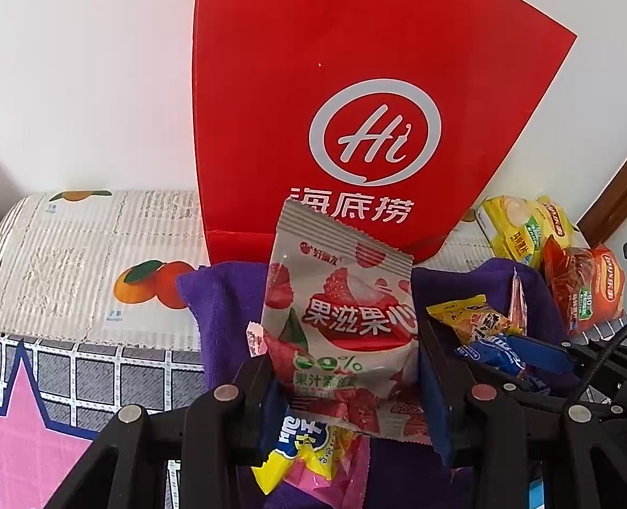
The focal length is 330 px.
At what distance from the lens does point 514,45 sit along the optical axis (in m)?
0.138

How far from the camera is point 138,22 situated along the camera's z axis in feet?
0.653

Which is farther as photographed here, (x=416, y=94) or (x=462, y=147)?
(x=462, y=147)

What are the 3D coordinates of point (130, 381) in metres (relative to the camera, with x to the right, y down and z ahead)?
(-0.143, 0.097, 0.214)

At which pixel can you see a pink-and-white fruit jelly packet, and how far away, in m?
(343, 329), 0.095 m

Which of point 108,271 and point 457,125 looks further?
point 108,271

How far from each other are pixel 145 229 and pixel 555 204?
53.1 centimetres

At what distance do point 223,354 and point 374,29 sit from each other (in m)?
0.220

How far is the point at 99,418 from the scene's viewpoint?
0.625ft

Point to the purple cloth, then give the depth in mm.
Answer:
(222,302), 238 mm

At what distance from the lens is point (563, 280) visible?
0.984 feet

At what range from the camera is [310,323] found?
9.3 cm

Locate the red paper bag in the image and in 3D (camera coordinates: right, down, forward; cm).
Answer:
(359, 87), at (2.4, -9.2, 16.4)

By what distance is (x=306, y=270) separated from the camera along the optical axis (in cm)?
10.1

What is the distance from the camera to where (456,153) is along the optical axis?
8.15 inches

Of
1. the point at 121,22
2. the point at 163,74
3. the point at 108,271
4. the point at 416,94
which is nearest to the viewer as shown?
the point at 416,94

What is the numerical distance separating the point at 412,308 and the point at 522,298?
235mm

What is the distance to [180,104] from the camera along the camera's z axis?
10.70 inches

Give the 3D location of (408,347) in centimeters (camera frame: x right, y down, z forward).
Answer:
(2.9, 2.9, 9.6)

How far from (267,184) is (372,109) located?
0.289ft
